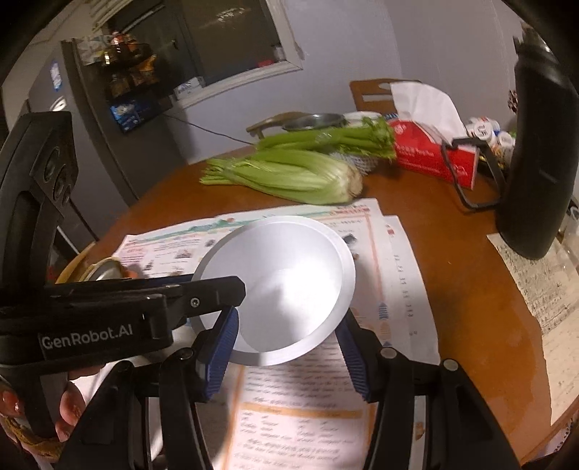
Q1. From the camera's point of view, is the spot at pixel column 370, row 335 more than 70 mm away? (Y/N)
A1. Y.

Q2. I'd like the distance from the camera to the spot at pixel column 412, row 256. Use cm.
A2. Around 21.7 cm.

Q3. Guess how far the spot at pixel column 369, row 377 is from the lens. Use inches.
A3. Around 2.6 in.

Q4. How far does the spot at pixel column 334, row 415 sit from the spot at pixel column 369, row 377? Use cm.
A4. Around 10.2 cm.

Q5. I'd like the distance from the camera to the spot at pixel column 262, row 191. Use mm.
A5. Around 386 mm.

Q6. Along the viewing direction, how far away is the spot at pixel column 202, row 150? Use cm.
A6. Around 133.4 cm.

